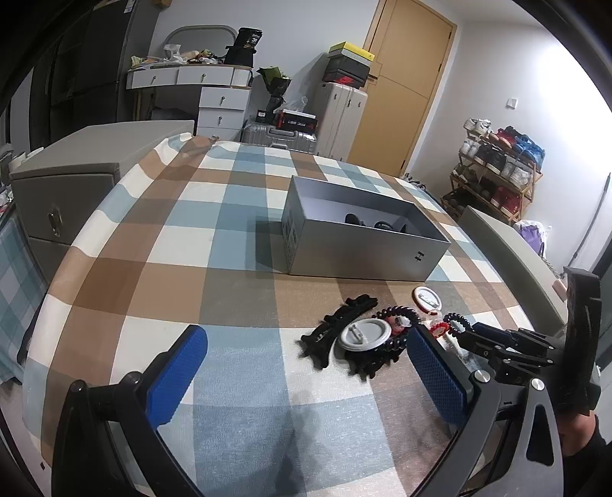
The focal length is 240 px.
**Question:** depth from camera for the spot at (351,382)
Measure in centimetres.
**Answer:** 15.7 centimetres

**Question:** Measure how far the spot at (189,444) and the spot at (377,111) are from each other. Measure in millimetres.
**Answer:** 2497 millimetres

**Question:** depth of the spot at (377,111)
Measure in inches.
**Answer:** 74.0 inches

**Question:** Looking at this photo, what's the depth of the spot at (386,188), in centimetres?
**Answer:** 53.4 centimetres

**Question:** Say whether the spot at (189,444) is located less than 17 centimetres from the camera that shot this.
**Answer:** yes

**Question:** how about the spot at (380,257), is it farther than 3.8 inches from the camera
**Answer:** yes

